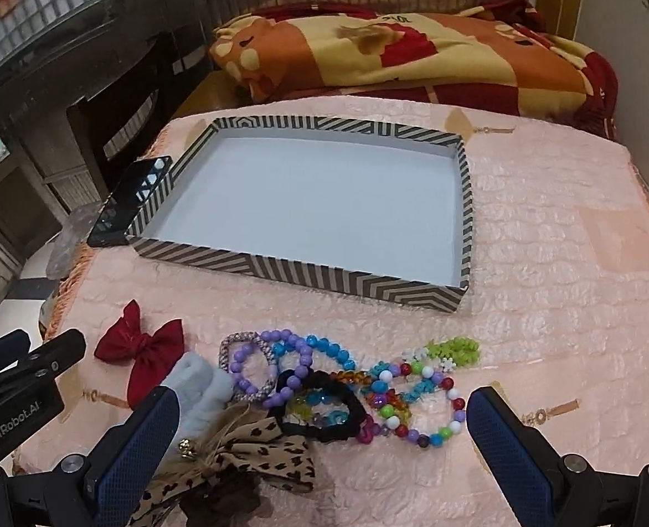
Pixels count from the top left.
depth of the point at (452, 260)
Roughly is fine. Write numbers in words.

two hundred ninety-seven millimetres

What's the camera's distance to the point at (405, 294)? Roughly is fine. Write numbers in words.

two hundred sixty-three millimetres

What's the distance from my viewpoint to the point at (580, 98)? Roughly is fine. Write numbers in words.

three hundred seventy-eight millimetres

Looking at this photo, what's the depth of the point at (313, 153)? Roughly is fine. Write numbers in words.

four hundred eight millimetres

